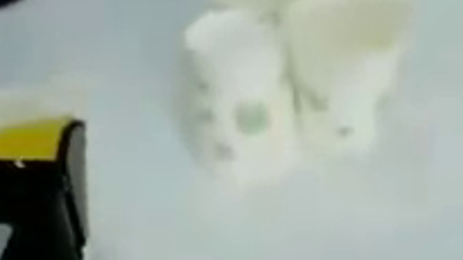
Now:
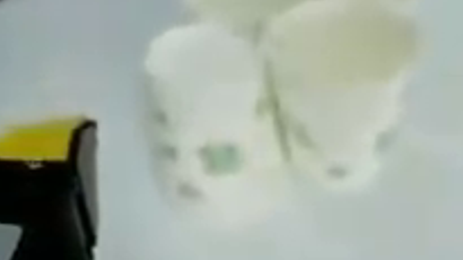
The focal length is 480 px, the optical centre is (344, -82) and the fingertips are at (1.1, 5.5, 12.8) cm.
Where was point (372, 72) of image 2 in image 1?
[373, 49]
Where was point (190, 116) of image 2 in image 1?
[227, 84]
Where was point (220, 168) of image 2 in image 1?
[250, 128]
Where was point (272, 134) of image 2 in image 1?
[290, 101]
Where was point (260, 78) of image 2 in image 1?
[281, 54]
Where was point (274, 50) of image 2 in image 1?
[290, 31]
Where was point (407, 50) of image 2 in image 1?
[401, 30]
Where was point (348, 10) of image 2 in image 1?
out of view
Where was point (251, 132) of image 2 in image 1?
[275, 98]
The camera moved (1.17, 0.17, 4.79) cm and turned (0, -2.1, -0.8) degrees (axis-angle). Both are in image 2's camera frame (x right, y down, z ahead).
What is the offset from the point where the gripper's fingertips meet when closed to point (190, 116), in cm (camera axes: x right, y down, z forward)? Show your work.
Same point in image 1: (227, 84)
Lens distortion: too large to triangulate
Depth: about 17.6 cm
Right of the camera: about -6.2 cm
Down from the camera: about 8.0 cm
Offset = (right, down, depth) - fingertips = (-6.2, 8.0, 17.6) - (1.1, 5.5, 12.8) = (-7.3, 2.5, 4.8) cm
Between the fingers? no
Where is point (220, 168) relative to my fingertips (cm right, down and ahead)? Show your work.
Same point in image 1: (250, 128)
Lens distortion: too large to triangulate
Depth: about 18.1 cm
Right of the camera: about -5.3 cm
Down from the camera: about 10.7 cm
Offset = (right, down, depth) - fingertips = (-5.3, 10.7, 18.1) - (1.1, 5.5, 12.8) = (-6.4, 5.2, 5.3) cm
Between the fingers? no
